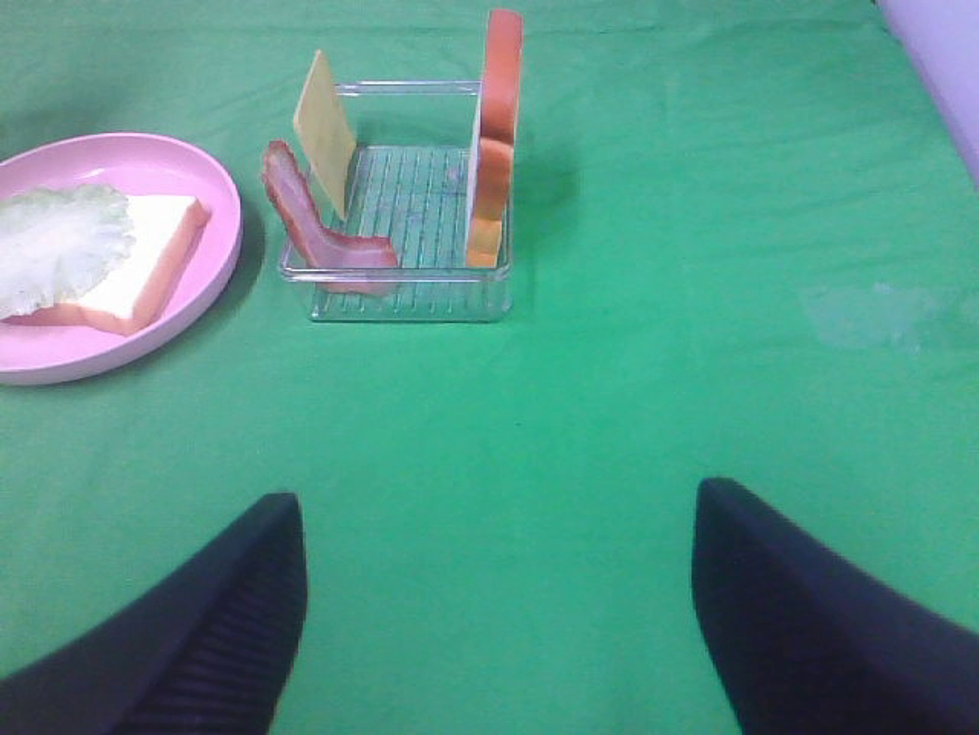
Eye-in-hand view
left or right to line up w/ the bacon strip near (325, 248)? I'm going with left.
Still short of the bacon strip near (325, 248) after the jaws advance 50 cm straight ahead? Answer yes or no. No
